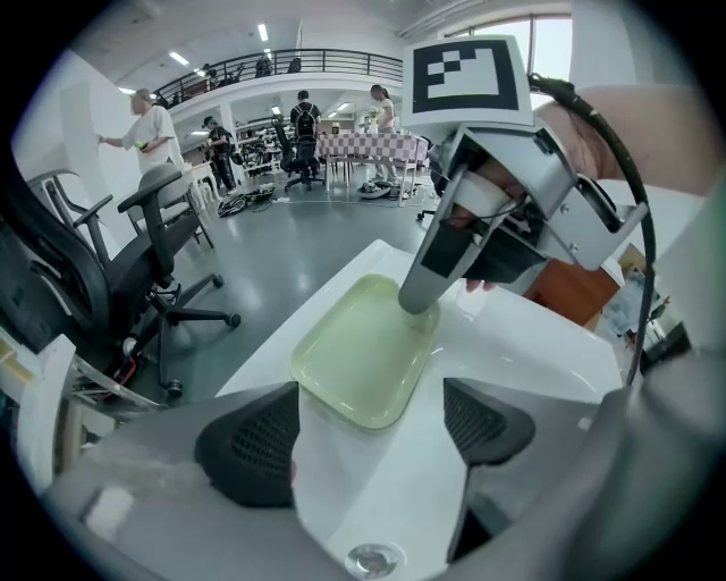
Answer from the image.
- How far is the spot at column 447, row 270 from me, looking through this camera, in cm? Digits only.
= 10.2
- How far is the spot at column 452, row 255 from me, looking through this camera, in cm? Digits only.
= 9.6
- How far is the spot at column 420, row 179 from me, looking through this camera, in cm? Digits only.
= 272.3
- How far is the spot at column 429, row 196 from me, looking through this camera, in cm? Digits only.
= 203.5
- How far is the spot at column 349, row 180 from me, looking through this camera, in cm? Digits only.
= 257.4
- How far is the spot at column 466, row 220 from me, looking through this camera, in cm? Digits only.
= 8.4
